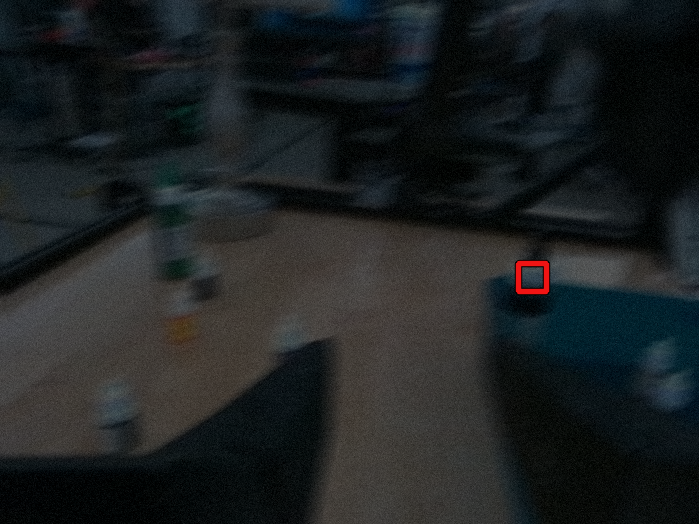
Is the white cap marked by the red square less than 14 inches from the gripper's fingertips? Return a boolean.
true

